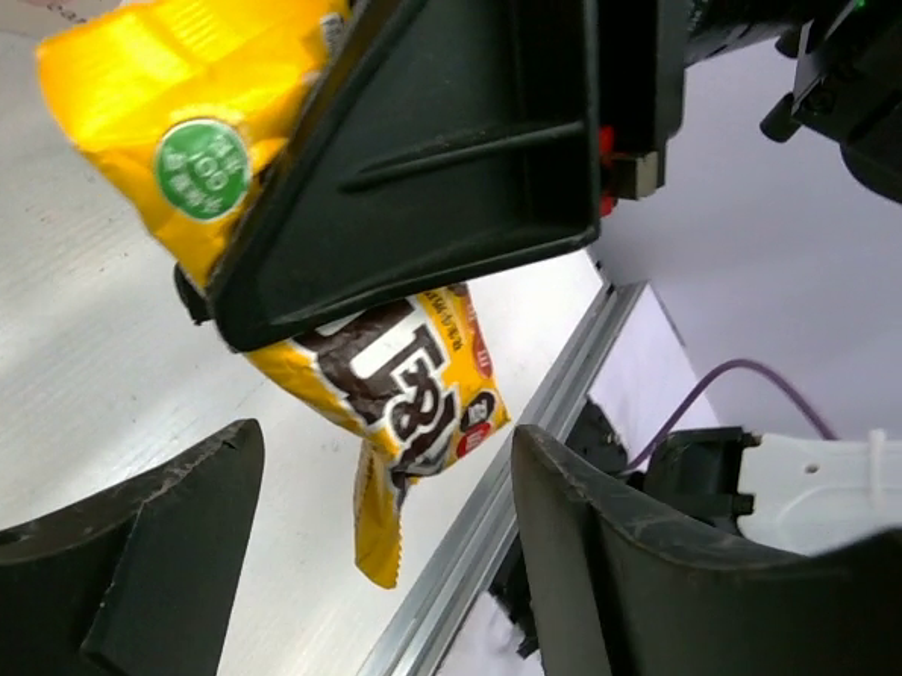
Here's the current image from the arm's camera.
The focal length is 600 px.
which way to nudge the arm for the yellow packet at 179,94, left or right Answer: left
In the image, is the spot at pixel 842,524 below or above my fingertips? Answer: below
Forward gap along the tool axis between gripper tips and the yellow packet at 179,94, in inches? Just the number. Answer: 0.5
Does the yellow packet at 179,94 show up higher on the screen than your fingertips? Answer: yes
